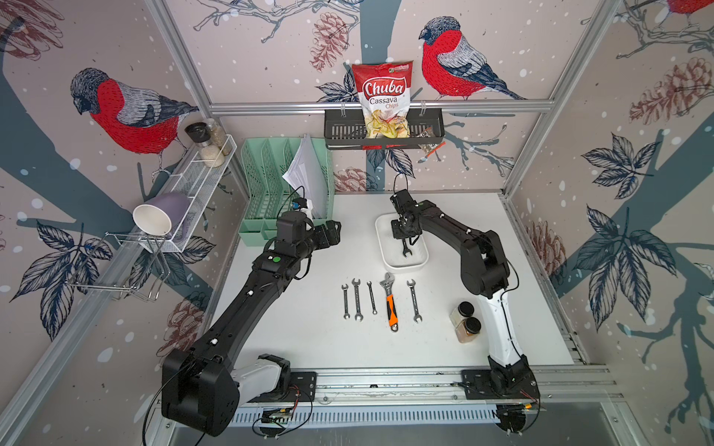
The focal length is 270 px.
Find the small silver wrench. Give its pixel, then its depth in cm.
(346, 316), 87.5 cm
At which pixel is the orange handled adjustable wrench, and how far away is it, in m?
(393, 323), 0.857 m
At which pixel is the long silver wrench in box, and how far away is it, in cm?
(417, 316), 87.3 cm
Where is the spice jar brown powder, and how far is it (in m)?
(467, 329), 0.755 m
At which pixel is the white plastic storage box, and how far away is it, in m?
(392, 252), 1.020 m
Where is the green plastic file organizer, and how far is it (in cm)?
(265, 162), 104.3 cm
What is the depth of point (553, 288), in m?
0.986
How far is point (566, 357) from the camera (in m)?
0.802
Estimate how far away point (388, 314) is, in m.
0.873
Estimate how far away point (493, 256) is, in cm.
63.4
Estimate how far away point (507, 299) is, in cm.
62.6
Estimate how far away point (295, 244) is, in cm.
60.5
